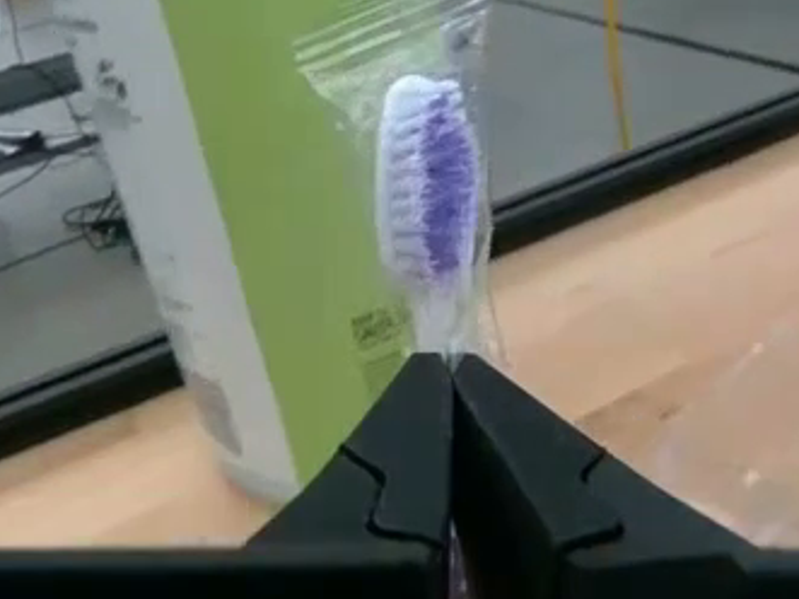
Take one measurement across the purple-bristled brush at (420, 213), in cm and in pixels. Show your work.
Real span ≈ 1.3 cm
Opposite edges: (375, 213), (479, 213)
Span in pixels = 479 - 375 = 104 px
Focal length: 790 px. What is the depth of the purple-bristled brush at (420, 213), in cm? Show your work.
Depth = focal length · real span / span in pixels = 790 · 1.3 / 104 = 9.9 cm
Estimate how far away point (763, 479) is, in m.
0.245
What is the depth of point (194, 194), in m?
0.208
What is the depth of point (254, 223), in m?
0.208
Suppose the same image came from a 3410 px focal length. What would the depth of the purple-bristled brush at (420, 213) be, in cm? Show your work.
Depth = focal length · real span / span in pixels = 3410 · 1.3 / 104 = 42.6 cm
